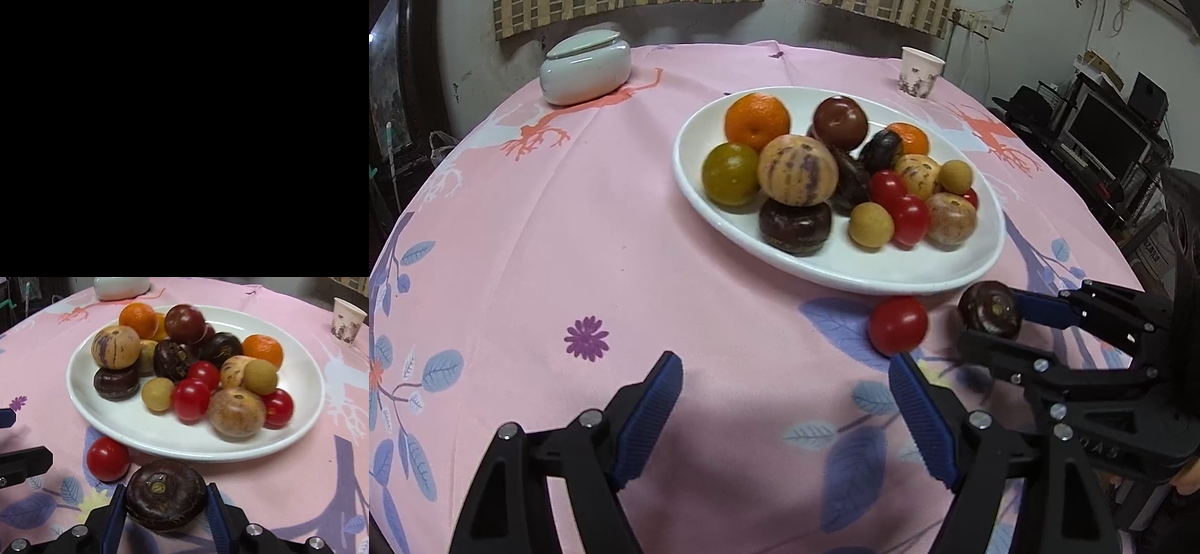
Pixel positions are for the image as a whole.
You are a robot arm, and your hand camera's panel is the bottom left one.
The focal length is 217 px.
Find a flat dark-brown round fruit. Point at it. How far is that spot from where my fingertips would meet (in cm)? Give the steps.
Where the fingertips would meet: at (169, 494), depth ≈ 12.9 cm
Flat dark-brown round fruit: at (165, 495), depth ≈ 10.8 cm
Ahead = object depth - fingertip depth = 10.8 - 12.9 = -2.1 cm
Right of the fingertips ≈ -0.2 cm
Down from the fingertips ≈ -0.6 cm
Total distance = sqrt(ahead^2 + right^2 + down^2) = sqrt((-2.1)^2 + (-0.2)^2 + (-0.6)^2) = 2.2 cm
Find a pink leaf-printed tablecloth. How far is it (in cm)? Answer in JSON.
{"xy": [346, 504], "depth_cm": 12.1}
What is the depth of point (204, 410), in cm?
15.9
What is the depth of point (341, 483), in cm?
13.2
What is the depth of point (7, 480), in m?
0.090
